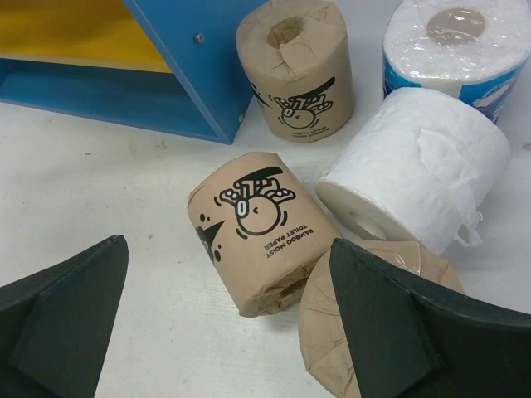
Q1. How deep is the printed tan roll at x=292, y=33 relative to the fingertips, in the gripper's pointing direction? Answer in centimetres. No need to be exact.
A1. 26 centimeters

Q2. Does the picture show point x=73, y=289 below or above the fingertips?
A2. Below

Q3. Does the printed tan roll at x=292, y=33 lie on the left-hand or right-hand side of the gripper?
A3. Right

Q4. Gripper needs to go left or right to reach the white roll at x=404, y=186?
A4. Right

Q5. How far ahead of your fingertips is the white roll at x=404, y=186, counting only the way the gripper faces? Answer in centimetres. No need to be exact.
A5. 8 centimeters

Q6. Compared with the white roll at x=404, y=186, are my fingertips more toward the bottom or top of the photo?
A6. Bottom

